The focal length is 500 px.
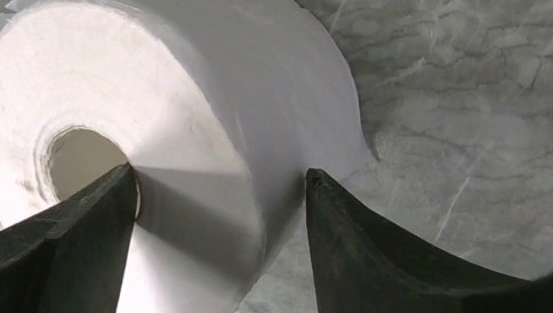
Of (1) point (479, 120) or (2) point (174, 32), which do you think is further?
(1) point (479, 120)

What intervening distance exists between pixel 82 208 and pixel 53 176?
5.9cm

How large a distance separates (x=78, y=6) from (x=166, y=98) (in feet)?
0.12

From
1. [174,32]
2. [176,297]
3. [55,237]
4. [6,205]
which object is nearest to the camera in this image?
[55,237]

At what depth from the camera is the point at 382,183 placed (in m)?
0.22

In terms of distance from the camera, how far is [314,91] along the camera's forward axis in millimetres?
169

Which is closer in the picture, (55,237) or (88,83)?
(55,237)

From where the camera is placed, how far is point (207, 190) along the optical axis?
129 millimetres

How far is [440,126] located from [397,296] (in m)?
0.15

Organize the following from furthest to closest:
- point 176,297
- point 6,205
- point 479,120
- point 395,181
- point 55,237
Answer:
1. point 395,181
2. point 479,120
3. point 6,205
4. point 176,297
5. point 55,237

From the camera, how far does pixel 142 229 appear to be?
0.472ft

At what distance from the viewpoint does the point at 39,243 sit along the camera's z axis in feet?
0.28

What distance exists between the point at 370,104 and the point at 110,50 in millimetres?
118

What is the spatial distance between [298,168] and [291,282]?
12.3cm

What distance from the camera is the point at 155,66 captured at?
12.2cm

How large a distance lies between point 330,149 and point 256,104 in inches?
2.10

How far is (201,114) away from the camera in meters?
0.12

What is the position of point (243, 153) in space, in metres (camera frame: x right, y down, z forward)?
(-0.008, -0.001, 0.122)

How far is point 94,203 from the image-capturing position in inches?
4.25

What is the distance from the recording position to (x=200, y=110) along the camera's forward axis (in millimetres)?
121

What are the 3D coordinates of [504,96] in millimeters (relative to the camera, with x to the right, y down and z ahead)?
(84, -23, 189)

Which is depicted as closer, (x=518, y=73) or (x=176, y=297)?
(x=176, y=297)

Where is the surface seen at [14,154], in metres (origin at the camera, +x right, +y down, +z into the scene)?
(-0.087, 0.000, 0.157)
